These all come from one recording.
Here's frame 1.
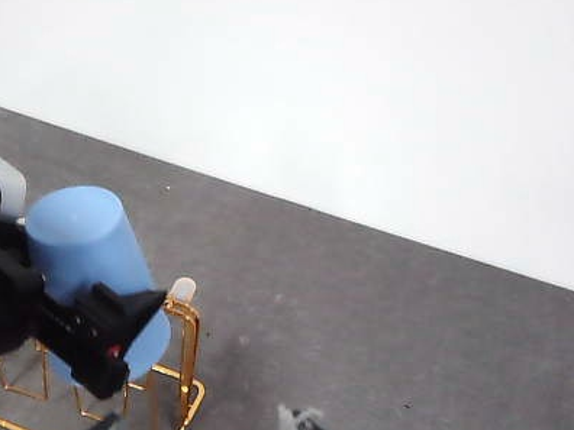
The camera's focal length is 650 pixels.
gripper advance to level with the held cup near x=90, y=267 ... 19.6cm.
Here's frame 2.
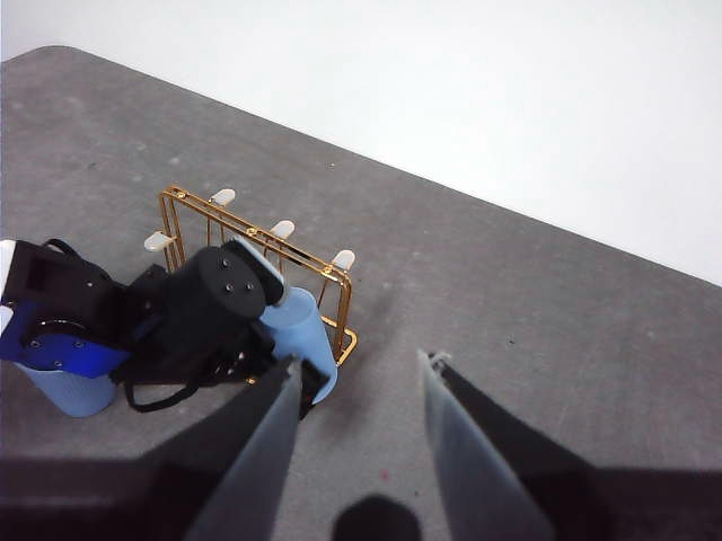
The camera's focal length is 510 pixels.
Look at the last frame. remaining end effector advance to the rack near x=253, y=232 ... 36.5cm.
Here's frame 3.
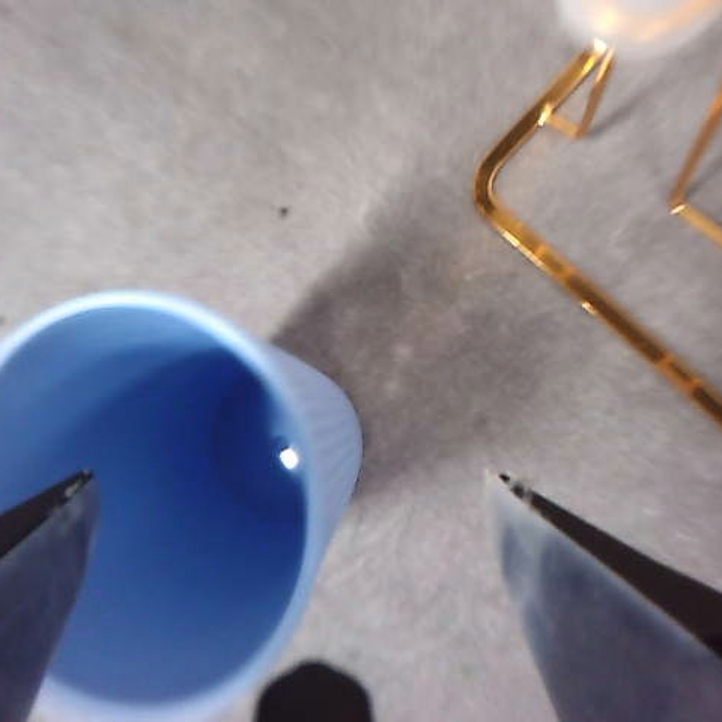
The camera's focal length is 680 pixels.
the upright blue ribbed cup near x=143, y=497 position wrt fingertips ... Left 4.6cm; down 3.6cm; forward 5.3cm.
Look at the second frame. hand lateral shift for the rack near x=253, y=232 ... Left 11.4cm.
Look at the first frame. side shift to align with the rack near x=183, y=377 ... Left 2.6cm.
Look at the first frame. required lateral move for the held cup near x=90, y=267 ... Left.
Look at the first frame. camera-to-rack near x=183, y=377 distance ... 54.7cm.
